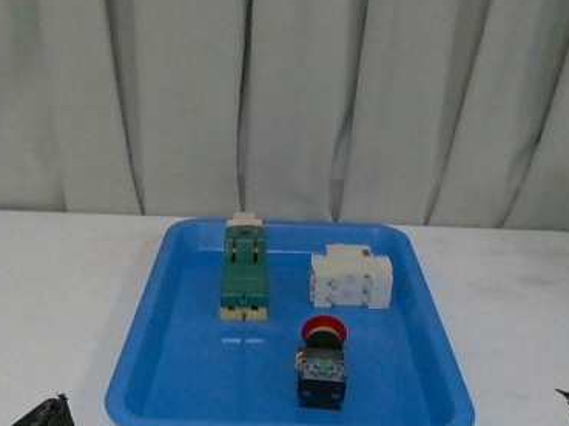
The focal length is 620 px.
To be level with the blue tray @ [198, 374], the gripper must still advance 31.9 cm.
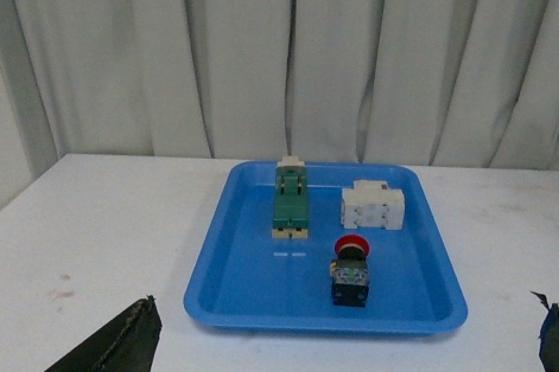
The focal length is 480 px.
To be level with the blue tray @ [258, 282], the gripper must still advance 31.5 cm.
